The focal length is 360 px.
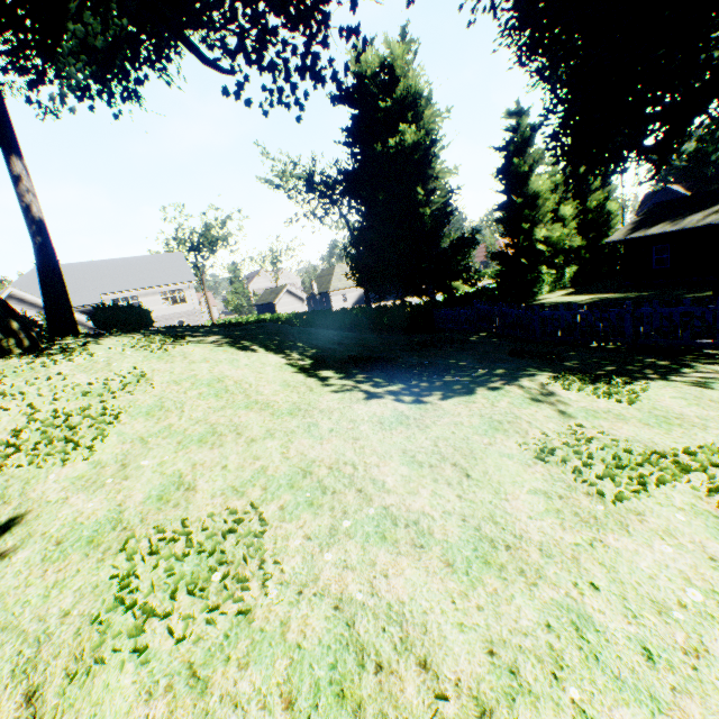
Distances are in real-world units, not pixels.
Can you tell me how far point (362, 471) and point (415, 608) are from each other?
5.91 feet

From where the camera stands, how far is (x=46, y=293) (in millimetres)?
12562

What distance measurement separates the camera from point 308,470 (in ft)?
14.8

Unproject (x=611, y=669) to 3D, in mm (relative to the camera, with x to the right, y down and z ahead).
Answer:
(1558, 1912, 2221)

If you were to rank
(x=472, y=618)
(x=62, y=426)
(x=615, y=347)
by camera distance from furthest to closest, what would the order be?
(x=615, y=347)
(x=62, y=426)
(x=472, y=618)

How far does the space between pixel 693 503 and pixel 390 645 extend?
3.30 m

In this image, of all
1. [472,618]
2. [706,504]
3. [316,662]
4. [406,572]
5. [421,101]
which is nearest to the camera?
[316,662]

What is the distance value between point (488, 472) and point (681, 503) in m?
1.79

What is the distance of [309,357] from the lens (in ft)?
32.6

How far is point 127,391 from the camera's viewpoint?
6895 millimetres

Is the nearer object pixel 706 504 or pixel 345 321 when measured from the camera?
pixel 706 504

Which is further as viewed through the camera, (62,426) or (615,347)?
(615,347)

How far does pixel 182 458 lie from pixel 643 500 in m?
5.42

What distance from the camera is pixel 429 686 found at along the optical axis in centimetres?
221

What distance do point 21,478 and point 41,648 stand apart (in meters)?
3.11

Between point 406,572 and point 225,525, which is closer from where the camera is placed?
point 406,572

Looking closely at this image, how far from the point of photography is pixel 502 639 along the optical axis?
94.4 inches

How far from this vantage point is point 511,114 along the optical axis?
30719 mm

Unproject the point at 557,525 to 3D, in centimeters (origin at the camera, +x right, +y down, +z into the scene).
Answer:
(186, 155, 337)

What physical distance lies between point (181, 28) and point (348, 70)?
765 cm

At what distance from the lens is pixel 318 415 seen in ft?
20.2

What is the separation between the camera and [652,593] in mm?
2660

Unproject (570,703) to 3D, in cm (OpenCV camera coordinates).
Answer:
(121, 198, 206)
